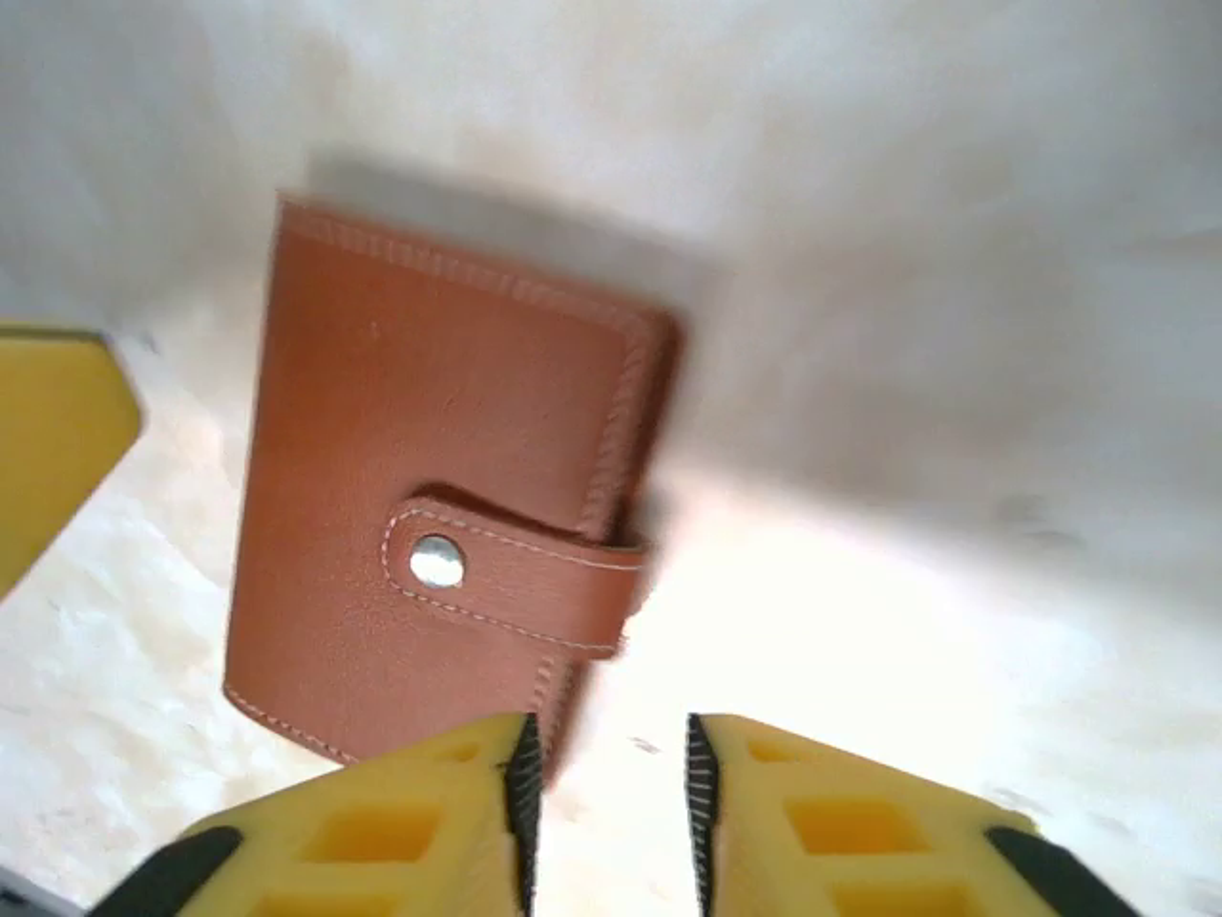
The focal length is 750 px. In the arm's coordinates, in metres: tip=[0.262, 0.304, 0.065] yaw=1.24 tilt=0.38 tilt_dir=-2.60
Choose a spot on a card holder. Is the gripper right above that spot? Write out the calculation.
Card holder: pixel (461, 405)
Where the gripper would land: (697, 594)
Gap right in the image ~ -0.038 m
Gap up in the image ~ 0.038 m
Image right, in the arm's axes = (cos(yaw), sin(yaw)) = (cos(1.24), sin(1.24)) = (0.325, 0.946)
Image up, in the arm's axes = (-sin(yaw), cos(yaw)) = (-0.946, 0.325)
Move = gap right * image right + gap up * image up = -0.038 * (0.325, 0.946) + 0.038 * (-0.946, 0.325) = (-0.048, -0.024) m
Target = tip + move = (0.262, 0.304) + (-0.048, -0.024) = (0.214, 0.280) m
Length of the move = sqrt((-0.048)**2 + (-0.024)**2) = 0.054 m
Lined up (within 0.02 m)? 0.054 >= 0.02, so no
